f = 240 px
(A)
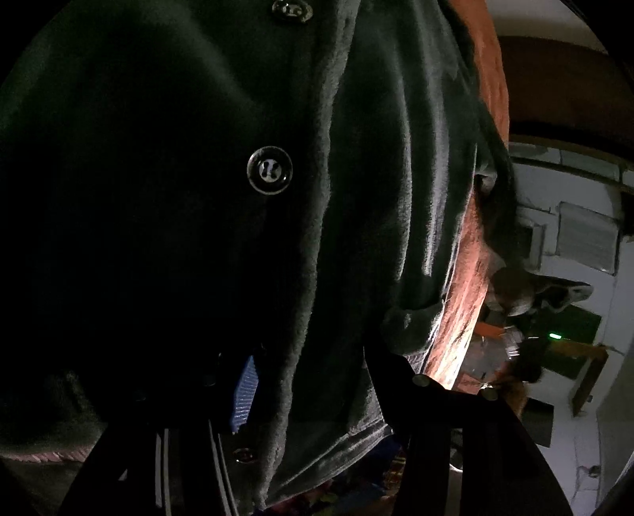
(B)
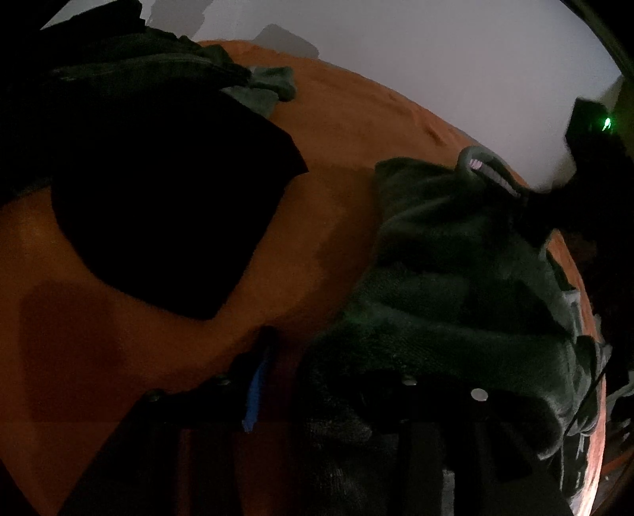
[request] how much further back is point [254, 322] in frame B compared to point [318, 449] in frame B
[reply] 0.031 metres farther.
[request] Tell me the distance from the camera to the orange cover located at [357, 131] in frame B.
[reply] Somewhere near 0.280 metres.
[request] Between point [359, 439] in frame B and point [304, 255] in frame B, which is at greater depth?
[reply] Point [304, 255] in frame B is further.
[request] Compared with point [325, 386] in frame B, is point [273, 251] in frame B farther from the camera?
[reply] yes
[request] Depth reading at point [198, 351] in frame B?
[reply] Point [198, 351] in frame B sits about 0.096 metres away.
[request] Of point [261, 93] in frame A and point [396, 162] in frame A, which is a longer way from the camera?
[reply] Point [396, 162] in frame A lies farther out.
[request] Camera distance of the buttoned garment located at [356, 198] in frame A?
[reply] 0.122 metres from the camera.
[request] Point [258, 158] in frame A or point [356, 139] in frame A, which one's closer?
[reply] point [258, 158] in frame A
